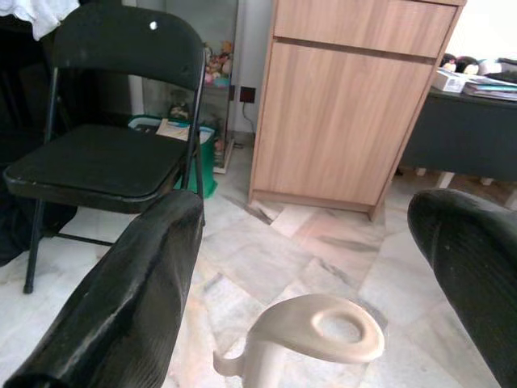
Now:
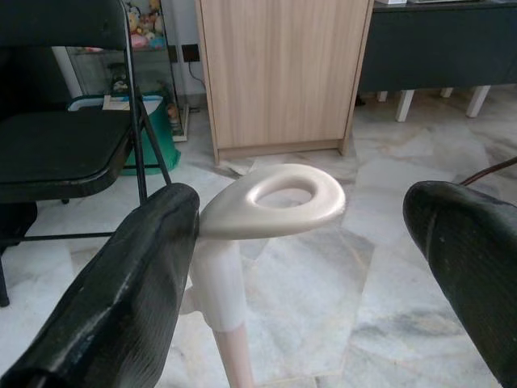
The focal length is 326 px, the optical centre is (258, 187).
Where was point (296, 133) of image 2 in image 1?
[331, 191]
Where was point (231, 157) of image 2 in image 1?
[264, 199]
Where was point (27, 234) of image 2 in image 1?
[61, 231]
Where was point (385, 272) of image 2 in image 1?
[394, 352]
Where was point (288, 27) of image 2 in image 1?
[345, 94]
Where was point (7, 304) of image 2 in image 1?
[30, 292]
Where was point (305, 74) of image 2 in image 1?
[351, 139]
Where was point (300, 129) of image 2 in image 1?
[335, 188]
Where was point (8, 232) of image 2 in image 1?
[48, 224]
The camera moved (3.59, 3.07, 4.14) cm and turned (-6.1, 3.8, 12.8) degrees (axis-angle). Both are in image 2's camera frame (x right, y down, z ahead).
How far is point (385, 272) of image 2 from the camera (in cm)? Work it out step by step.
Match in image 1: (394, 352)
Lens distortion: small
Corrected for the turn = (394, 352) rotated by (6.1, -3.8, -12.8) degrees = (391, 278)
Parallax in x = 391 - 385 = 6 px, too small to triangulate
Depth by eye ≈ 93.5 cm
